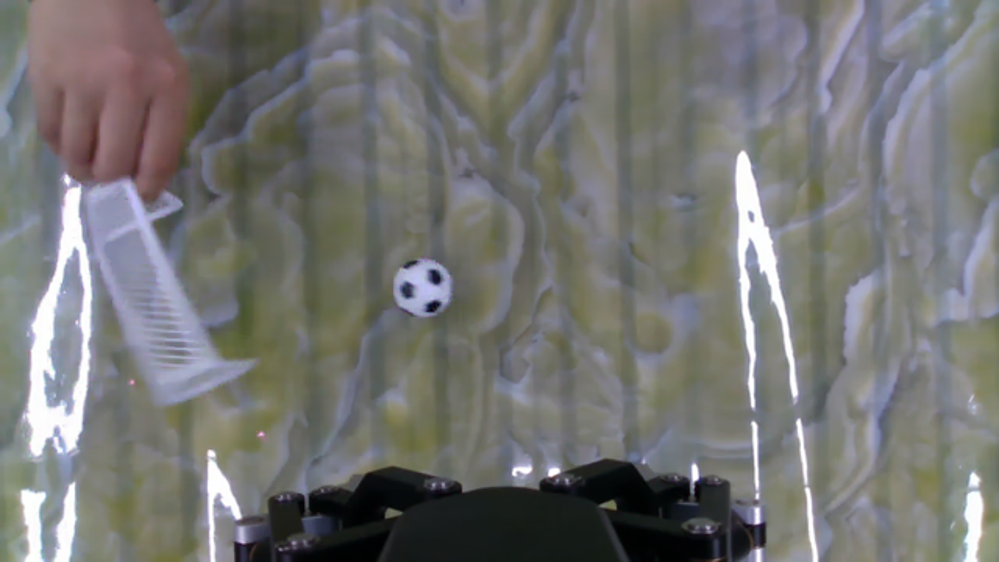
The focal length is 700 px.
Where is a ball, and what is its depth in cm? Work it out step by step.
Pixel: (422, 283)
Opposite edges: (394, 288), (451, 288)
Size in the image = 451 − 394 = 57 px
Real size ≈ 3.4 cm
Depth = focal length × real size ÷ size in the image = 700 × 3.4 ÷ 57 = 41.8 cm
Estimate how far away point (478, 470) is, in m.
0.449
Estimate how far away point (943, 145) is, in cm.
44.8
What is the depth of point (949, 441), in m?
0.452
